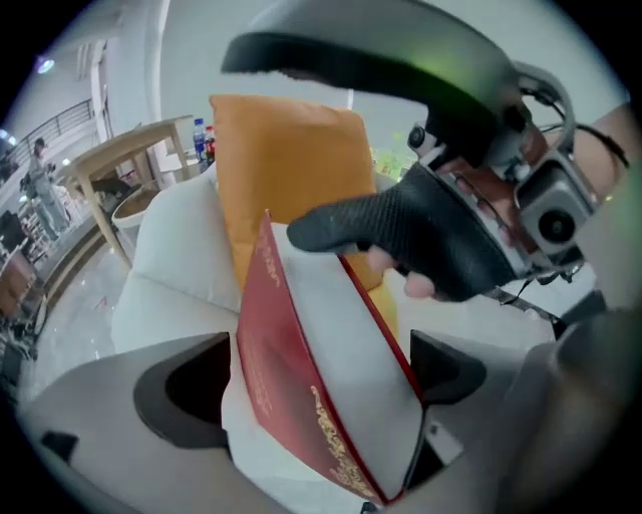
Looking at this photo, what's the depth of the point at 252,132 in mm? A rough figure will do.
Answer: The depth is 187 mm.
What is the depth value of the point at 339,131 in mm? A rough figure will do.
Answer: About 270 mm.
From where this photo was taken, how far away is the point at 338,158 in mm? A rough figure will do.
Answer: Estimated at 279 mm.
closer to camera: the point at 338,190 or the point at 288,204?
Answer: It's the point at 288,204.
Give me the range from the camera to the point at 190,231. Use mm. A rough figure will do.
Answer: The point at 190,231 sits about 225 mm away.
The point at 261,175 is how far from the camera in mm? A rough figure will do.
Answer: It's about 214 mm away.
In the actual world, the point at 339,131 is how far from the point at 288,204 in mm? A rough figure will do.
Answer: I'd say 207 mm.
